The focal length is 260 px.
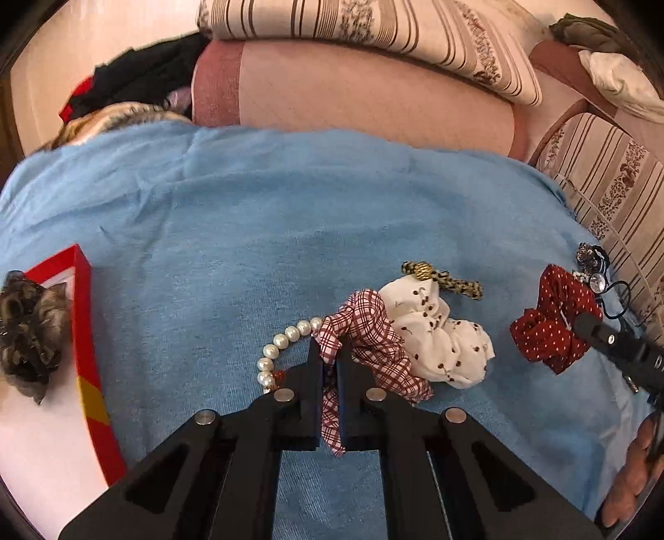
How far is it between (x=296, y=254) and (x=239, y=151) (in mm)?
205

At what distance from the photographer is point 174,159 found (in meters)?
0.272

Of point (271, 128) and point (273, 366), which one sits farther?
point (271, 128)

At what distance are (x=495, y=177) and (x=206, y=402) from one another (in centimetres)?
55.6

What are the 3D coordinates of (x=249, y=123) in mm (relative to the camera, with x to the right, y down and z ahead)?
(-145, -276, 380)

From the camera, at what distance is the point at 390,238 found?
0.234 m

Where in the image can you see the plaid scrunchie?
(365,332)

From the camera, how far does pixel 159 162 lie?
26.7 cm

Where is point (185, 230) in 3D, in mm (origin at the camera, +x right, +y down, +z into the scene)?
(-132, -44, 202)

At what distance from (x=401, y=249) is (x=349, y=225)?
5.2 cm

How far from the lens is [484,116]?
417 mm

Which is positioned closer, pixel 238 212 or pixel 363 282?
pixel 363 282

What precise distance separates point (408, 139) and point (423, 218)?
0.289m

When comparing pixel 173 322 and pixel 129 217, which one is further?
pixel 129 217

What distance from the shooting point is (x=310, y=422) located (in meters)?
0.069

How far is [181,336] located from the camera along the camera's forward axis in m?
0.147

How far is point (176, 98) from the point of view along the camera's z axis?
348 mm

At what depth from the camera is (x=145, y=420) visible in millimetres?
109
